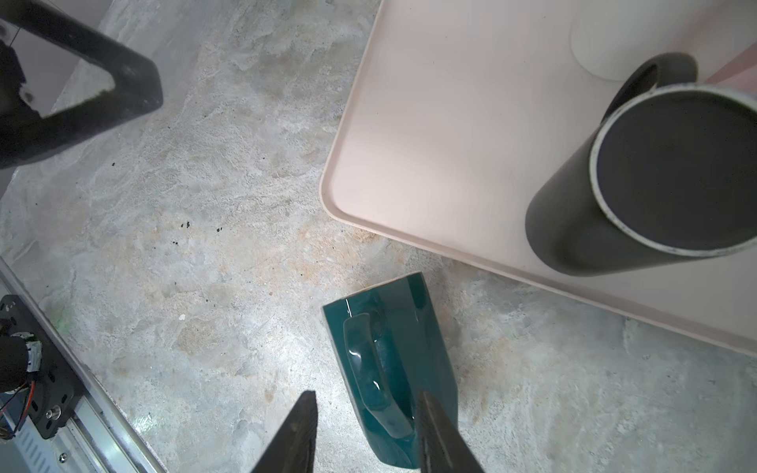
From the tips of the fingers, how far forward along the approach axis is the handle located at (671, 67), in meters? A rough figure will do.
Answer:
0.11 m.
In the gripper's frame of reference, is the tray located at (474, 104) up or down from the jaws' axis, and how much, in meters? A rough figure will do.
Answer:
0.09 m up.
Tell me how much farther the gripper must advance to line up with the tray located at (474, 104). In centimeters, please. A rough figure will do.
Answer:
23 cm.
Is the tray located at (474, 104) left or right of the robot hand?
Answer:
Right.
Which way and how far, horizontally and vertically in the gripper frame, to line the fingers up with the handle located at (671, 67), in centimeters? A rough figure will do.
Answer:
17 cm to the right, 11 cm up.
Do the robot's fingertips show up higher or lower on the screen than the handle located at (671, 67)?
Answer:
Lower.
